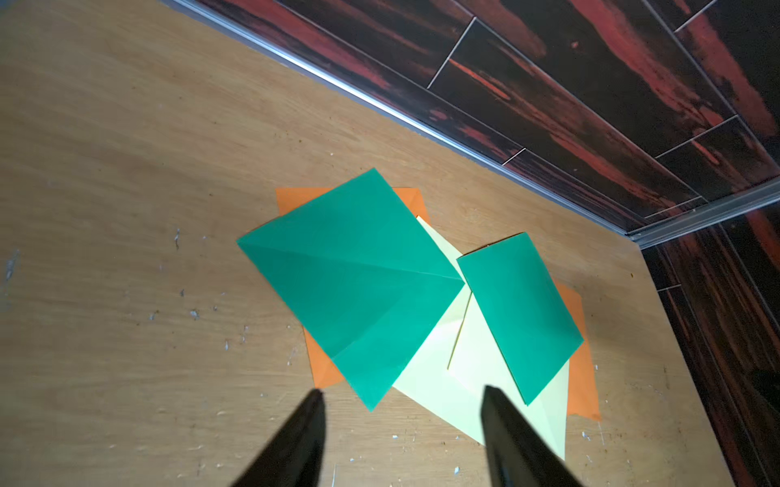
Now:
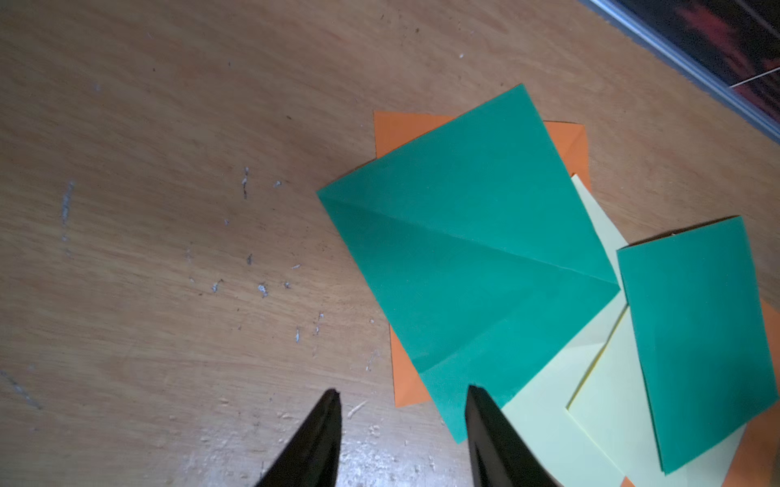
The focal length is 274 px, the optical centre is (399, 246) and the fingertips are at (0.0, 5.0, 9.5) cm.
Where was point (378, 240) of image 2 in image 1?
[287, 269]
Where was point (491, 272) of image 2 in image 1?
[373, 281]
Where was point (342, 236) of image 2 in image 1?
[258, 269]
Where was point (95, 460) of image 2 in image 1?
out of view
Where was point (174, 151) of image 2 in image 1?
[115, 222]
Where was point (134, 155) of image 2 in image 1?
[79, 227]
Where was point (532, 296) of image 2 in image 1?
[406, 294]
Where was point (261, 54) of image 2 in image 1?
[187, 157]
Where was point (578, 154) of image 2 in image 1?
[418, 204]
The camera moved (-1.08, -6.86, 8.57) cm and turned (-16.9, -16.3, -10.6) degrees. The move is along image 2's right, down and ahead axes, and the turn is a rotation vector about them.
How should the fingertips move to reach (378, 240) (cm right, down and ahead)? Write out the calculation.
In image 1: (287, 269)
Lens distortion: small
With the camera's turn undone = (287, 269) rotated by (16.9, 16.3, 10.6) degrees = (374, 175)
Parallax in y = 175 - 240 = -65 px
Pixels from centre = 175 - 246 = -71 px
Depth = (focal length · move down - pixels from centre · move ahead) / parallax = (274 · (-6.86) - (-71) · 8.57) / (-65) = (-1879.64 - (-608.47)) / (-65) = -1271.17 / (-65) = 19.6 cm
Right of the camera = (x - centre x) · depth / focal length = (378 - 399) · 19.6 / 274 = -1.5 cm
Down from the camera = (y - centre y) · depth / focal length = (240 - 246) · 19.6 / 274 = -0.4 cm
From the fingertips = (right, down, depth) - fingertips = (-1.5, -0.4, 19.6) - (0.0, 5.0, 9.5) = (-1.5, -5.4, 10.1) cm
Is that point where the fingertips would close? no
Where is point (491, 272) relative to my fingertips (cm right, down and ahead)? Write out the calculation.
In image 1: (373, 281)
Lens distortion: small
With the camera's turn undone = (373, 281) rotated by (16.9, 16.3, 10.6) degrees = (453, 201)
Parallax in y = 201 - 272 = -71 px
Pixels from centre = 201 - 246 = -45 px
Depth = (focal length · move down - pixels from centre · move ahead) / parallax = (274 · (-6.86) - (-45) · 8.57) / (-71) = (-1879.64 - (-385.65)) / (-71) = -1493.99 / (-71) = 21.0 cm
Right of the camera ≈ 7.0 cm
Down from the camera ≈ 1.8 cm
From the fingertips = (right, down, depth) - fingertips = (7.0, 1.8, 21.0) - (0.0, 5.0, 9.5) = (7.0, -3.2, 11.5) cm
Is that point where the fingertips would close? no
